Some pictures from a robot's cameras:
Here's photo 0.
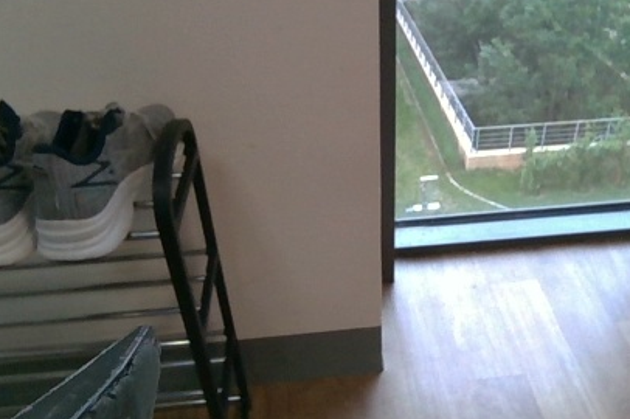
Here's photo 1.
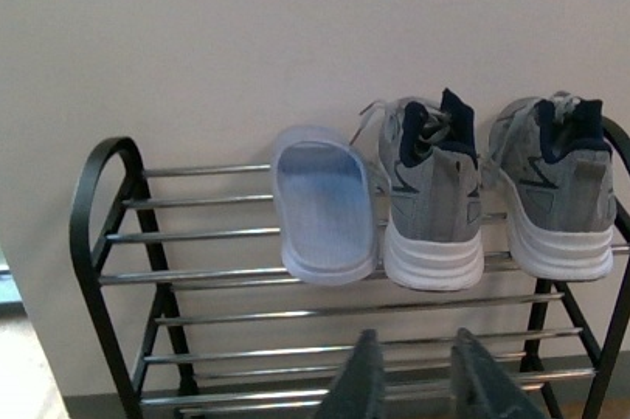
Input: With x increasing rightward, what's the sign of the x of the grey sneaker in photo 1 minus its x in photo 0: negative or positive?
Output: Positive
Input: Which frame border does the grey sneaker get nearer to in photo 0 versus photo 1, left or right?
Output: Left
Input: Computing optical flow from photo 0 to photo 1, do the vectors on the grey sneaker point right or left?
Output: Right
